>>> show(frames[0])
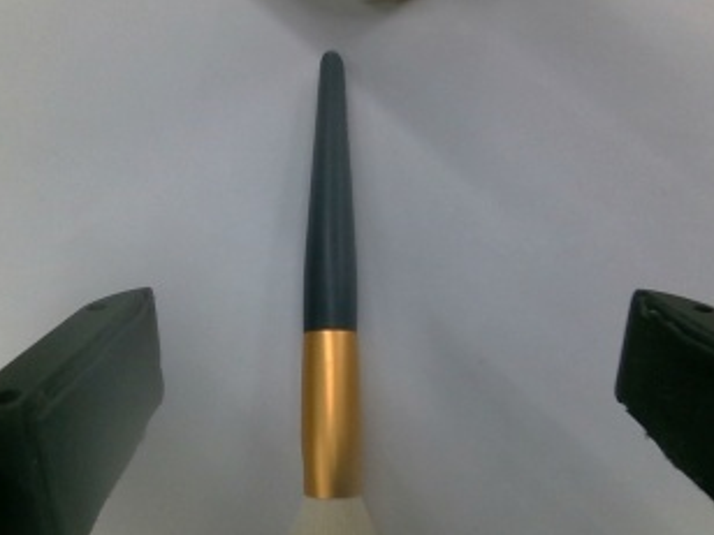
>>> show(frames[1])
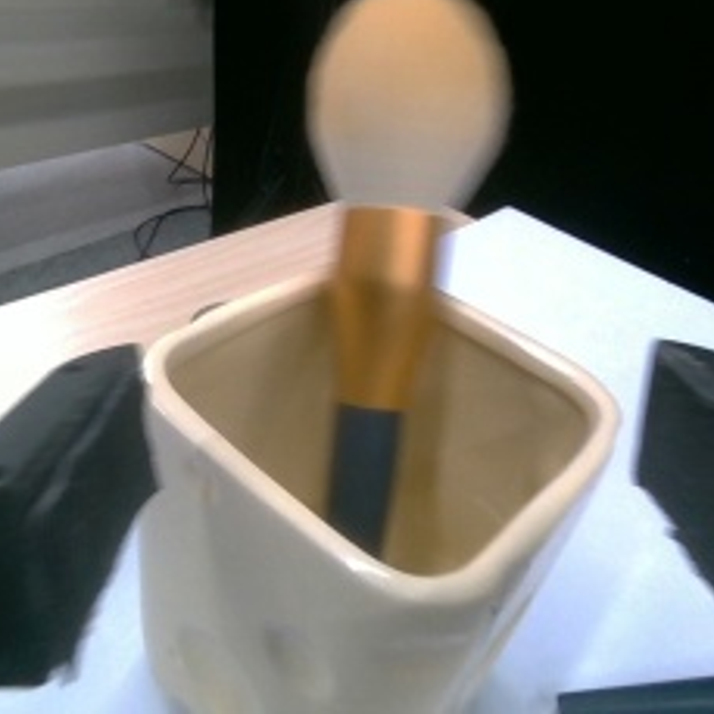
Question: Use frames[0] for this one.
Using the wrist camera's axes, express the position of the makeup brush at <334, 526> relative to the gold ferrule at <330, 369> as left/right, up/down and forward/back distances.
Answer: right 0.0 inches, then down 2.0 inches, then forward 0.3 inches

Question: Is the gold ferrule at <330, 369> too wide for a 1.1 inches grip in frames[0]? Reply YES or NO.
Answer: NO

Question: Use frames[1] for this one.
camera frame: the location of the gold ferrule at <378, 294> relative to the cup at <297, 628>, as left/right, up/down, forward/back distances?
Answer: right 0.6 inches, then up 2.3 inches, then forward 1.3 inches

